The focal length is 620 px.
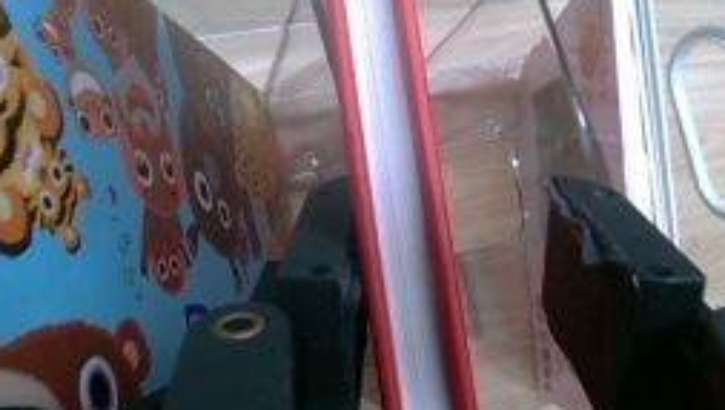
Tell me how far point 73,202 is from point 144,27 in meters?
0.07

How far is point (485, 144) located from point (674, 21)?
113 mm

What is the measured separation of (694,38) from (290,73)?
6.77 inches

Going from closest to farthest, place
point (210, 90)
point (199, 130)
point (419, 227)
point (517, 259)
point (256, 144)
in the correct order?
point (419, 227) < point (199, 130) < point (210, 90) < point (256, 144) < point (517, 259)

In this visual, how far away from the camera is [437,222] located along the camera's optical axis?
0.289ft

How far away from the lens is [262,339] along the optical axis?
73mm

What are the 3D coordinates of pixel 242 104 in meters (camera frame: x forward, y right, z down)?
(0.248, -0.047, -0.039)

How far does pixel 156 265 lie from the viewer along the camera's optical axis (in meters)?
0.14

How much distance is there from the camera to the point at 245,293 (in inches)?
7.67

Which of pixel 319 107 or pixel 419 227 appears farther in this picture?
pixel 319 107

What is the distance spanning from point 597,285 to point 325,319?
1.54 inches

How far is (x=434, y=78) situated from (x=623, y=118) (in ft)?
0.46

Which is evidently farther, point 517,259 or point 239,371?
point 517,259

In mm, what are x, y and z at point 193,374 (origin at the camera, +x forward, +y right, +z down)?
(67, -18, 18)

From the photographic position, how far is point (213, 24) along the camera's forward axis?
220 millimetres

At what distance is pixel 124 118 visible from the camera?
14.1 centimetres

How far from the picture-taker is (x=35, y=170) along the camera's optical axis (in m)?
0.10

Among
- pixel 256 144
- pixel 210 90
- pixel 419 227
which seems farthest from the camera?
pixel 256 144

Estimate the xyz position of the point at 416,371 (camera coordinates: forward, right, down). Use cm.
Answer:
(8.5, 0.8, 2.3)

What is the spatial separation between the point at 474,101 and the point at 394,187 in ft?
0.88

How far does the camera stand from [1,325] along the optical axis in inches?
3.44

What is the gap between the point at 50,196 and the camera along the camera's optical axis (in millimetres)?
106

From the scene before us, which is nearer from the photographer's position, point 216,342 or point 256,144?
point 216,342
